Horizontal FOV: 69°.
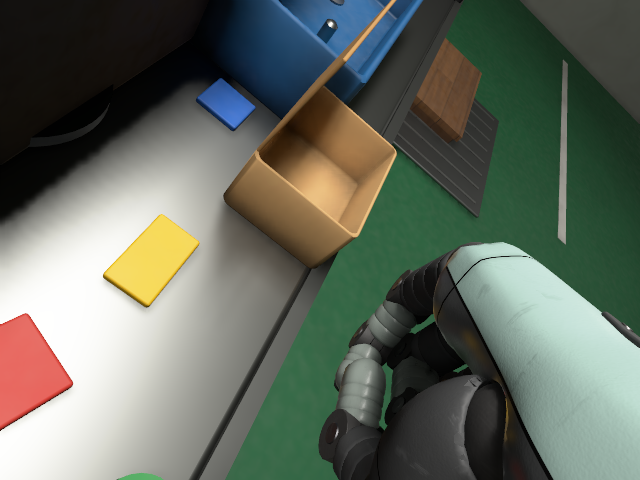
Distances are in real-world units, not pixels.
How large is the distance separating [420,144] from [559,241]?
1154 millimetres

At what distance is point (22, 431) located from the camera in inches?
13.40

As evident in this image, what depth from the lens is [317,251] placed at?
0.526 m

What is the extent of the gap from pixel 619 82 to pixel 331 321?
5093 mm

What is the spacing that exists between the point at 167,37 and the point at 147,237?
0.804ft

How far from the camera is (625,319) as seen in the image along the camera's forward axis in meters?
2.868

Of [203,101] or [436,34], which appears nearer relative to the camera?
[203,101]

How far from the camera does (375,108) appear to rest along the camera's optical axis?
79.7cm

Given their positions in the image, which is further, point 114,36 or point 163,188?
point 163,188

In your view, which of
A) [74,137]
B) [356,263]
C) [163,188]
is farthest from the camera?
[356,263]

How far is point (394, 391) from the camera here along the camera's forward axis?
0.160m

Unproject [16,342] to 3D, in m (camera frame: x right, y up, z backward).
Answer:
(-0.232, -0.078, -0.355)

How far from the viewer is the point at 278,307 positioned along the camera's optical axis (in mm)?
508

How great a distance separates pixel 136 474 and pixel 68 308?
14.7 cm

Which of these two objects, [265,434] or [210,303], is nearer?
[210,303]

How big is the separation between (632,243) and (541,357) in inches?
162.33

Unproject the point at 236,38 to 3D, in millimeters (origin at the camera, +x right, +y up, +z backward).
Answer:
(-106, 256, -589)

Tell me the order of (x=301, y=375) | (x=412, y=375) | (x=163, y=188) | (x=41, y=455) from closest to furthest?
(x=412, y=375), (x=41, y=455), (x=163, y=188), (x=301, y=375)

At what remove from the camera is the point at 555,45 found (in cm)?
483.6

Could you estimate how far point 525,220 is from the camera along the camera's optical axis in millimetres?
2747

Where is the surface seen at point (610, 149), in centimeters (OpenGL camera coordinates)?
(265.8, 82.8, -425.0)

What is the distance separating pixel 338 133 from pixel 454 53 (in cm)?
273.0

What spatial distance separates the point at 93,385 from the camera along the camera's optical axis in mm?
378
